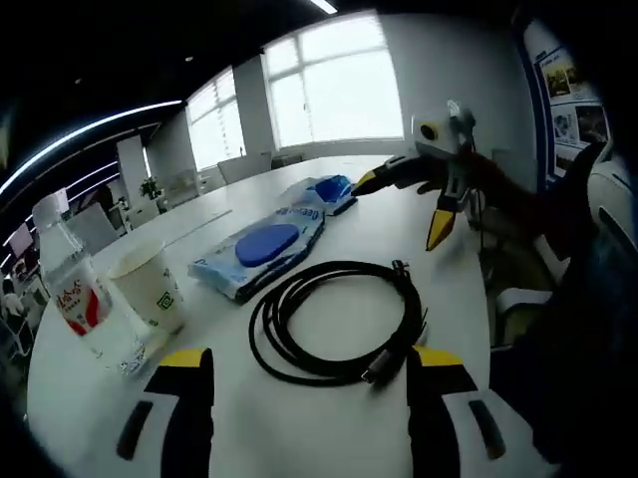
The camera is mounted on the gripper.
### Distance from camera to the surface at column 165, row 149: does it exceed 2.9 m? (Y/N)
Y

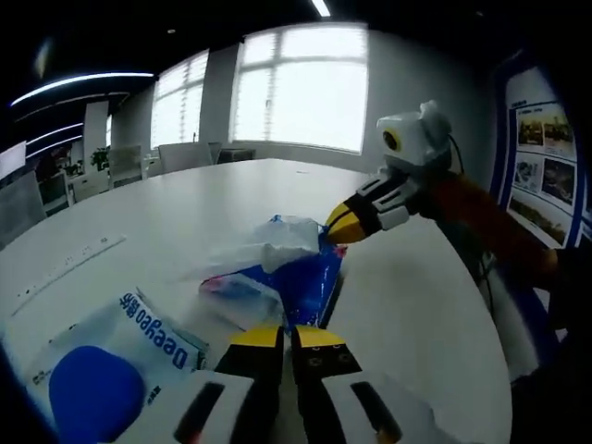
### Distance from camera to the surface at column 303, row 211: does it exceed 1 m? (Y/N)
N

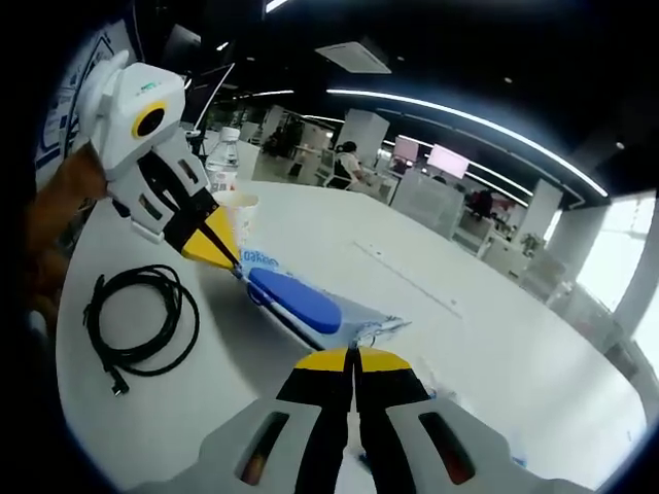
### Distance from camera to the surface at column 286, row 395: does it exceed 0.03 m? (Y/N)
Y

